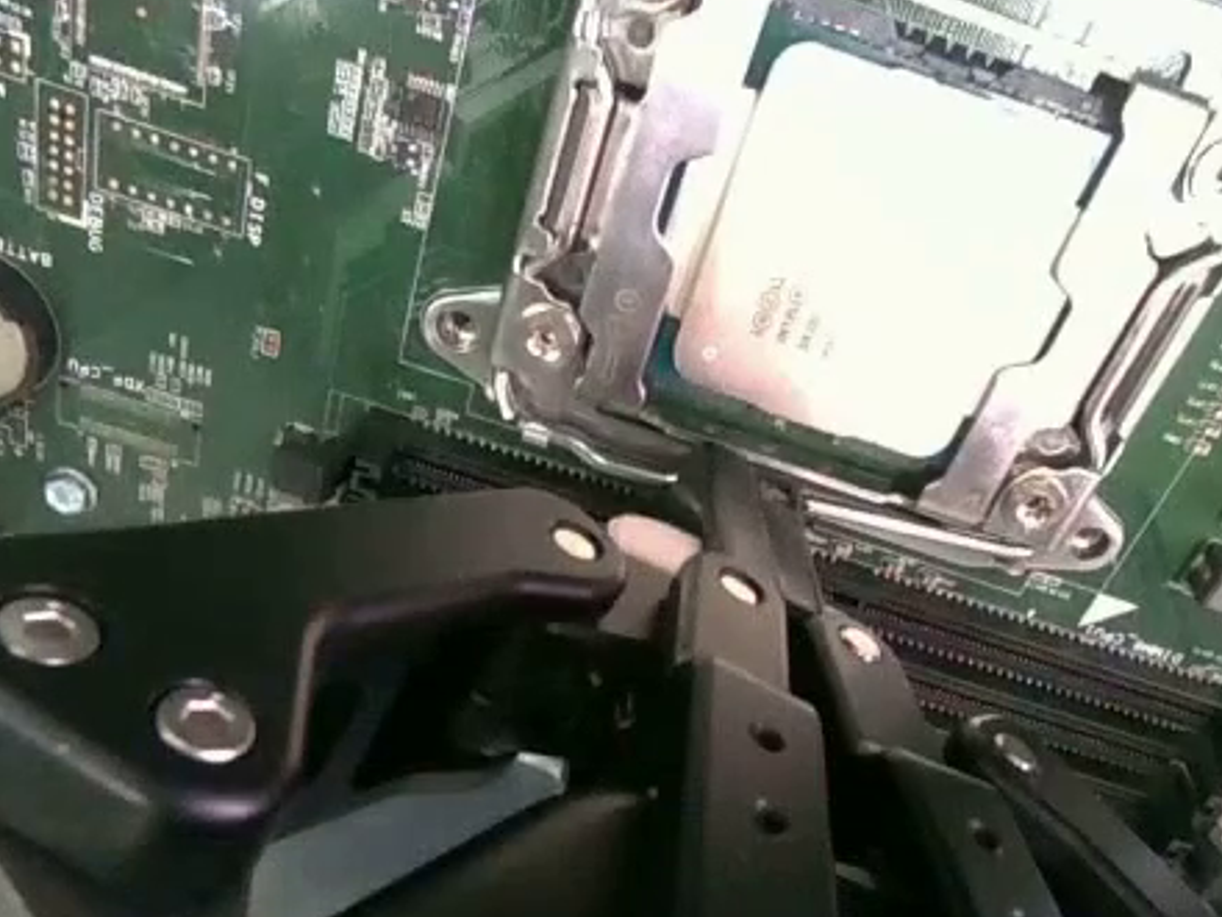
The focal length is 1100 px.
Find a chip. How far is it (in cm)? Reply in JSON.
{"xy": [920, 259], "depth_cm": 13.3}
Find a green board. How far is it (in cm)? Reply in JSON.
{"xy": [245, 329], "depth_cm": 15.5}
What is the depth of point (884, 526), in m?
0.159
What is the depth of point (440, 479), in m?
0.159
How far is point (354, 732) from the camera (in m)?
0.096
